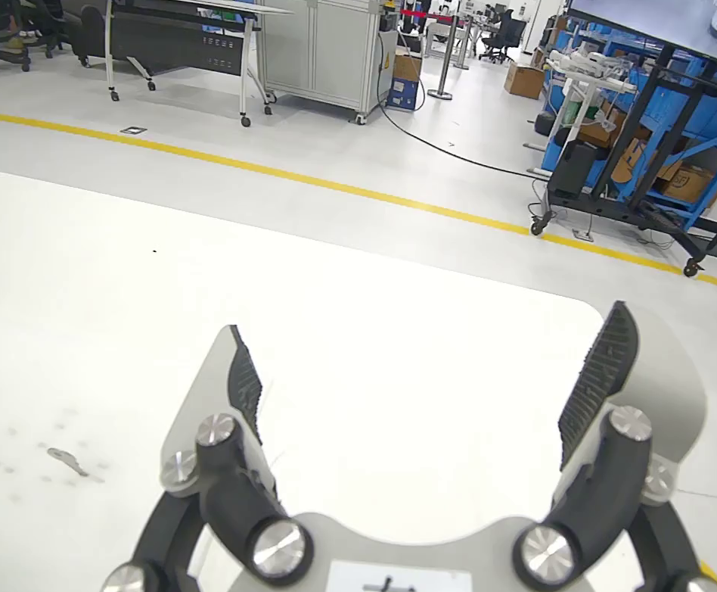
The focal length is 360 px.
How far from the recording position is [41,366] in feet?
1.141

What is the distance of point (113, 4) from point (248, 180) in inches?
61.79

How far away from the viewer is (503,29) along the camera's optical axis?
17.206 feet

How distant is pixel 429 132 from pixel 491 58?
3.677 meters

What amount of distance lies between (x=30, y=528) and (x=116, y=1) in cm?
330.2

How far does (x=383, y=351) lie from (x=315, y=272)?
153mm

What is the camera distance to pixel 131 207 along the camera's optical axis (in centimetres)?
55.3

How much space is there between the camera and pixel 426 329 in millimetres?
417

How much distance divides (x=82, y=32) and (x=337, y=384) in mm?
4129

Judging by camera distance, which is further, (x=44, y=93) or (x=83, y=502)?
(x=44, y=93)

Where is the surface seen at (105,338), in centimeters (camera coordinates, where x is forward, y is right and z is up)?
(37.7, -24.9, -4.2)

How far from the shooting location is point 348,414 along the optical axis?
1.081 feet

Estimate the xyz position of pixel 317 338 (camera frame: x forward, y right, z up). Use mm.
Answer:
(397, -41, -44)

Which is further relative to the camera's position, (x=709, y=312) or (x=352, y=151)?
(x=352, y=151)

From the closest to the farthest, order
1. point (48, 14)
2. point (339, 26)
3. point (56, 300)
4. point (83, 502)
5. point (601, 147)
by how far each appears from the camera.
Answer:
point (83, 502)
point (56, 300)
point (601, 147)
point (339, 26)
point (48, 14)

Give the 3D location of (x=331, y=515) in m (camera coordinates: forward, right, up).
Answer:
(0.266, -0.019, -0.163)

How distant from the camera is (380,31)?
9.717ft

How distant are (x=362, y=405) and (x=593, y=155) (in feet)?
7.892

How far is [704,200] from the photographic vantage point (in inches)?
86.95

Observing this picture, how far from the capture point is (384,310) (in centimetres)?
43.8

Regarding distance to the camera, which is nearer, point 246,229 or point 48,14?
point 246,229

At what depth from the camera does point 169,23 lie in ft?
7.954

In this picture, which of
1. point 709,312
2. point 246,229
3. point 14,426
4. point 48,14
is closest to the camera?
point 14,426
